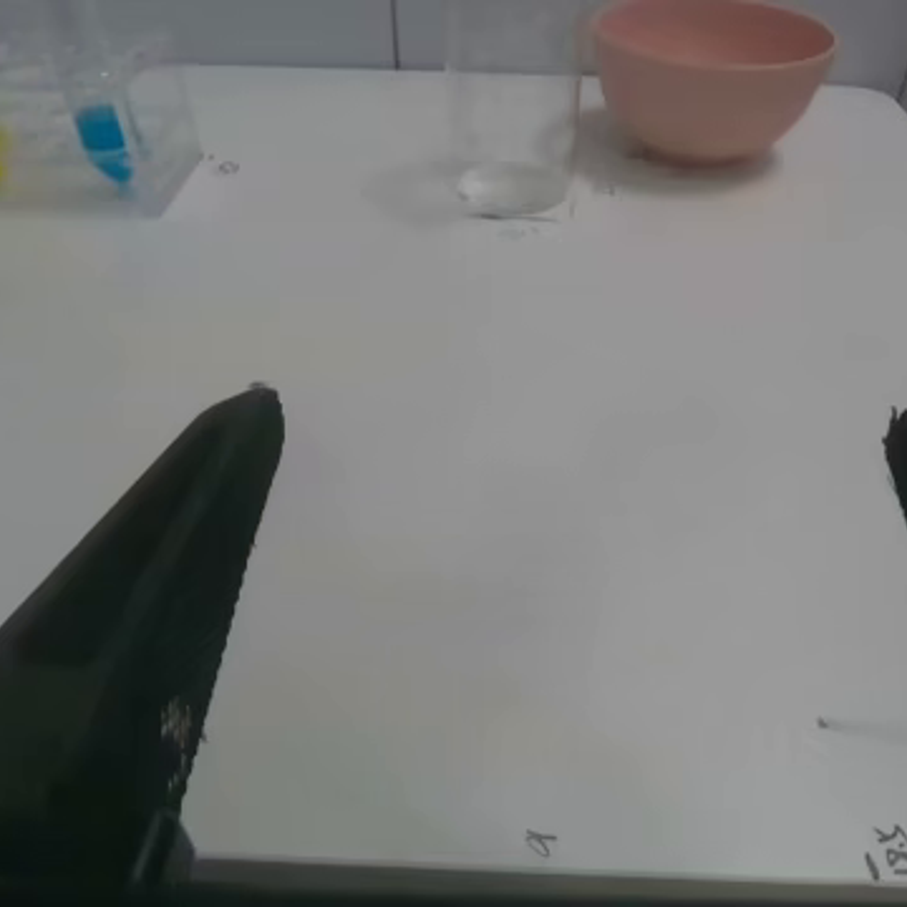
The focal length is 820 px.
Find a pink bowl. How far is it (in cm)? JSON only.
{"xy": [681, 104], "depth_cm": 46.7}
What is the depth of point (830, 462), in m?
0.32
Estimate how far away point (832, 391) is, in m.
0.36
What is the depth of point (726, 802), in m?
0.22
